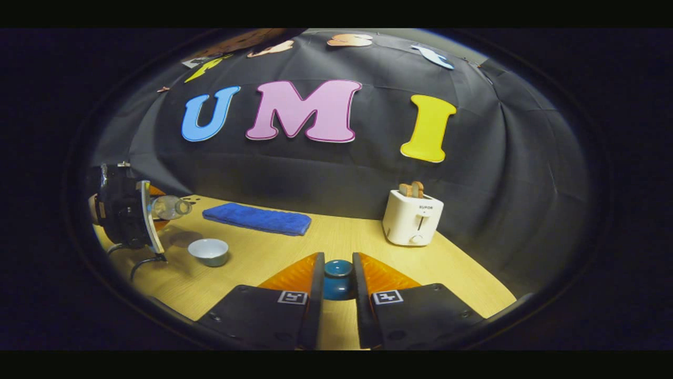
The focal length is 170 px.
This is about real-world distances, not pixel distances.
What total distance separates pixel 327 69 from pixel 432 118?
45.8 cm

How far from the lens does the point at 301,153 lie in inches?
22.04

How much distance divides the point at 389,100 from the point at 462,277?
0.648m

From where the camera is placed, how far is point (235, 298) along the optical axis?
55 millimetres

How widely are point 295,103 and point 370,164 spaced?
372mm

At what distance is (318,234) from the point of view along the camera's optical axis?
47.8 centimetres

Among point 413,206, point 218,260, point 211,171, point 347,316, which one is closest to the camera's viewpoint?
point 347,316

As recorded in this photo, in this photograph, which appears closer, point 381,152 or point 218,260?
point 218,260

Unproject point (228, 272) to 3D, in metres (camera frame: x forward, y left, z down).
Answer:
(0.229, 0.202, 0.165)

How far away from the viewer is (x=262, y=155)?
1.843 feet

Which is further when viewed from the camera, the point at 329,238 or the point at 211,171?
the point at 211,171

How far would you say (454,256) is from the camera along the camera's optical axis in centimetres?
34.9

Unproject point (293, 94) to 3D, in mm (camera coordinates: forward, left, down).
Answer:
(503, 167, -418)

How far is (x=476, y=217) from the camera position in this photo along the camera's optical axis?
566mm

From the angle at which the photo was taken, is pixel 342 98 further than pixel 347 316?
Yes

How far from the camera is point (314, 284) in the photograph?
0.286 feet

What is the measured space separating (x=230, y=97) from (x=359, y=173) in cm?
67.6

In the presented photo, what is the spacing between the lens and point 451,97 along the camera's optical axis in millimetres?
454

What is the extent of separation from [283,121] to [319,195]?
33.7 centimetres

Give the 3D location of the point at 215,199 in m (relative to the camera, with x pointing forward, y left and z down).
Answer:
(0.634, 0.578, 0.031)

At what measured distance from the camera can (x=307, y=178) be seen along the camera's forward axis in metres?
0.591

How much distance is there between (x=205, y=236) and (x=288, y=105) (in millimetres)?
555

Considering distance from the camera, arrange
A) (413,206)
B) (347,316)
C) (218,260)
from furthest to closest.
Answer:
(413,206) → (218,260) → (347,316)
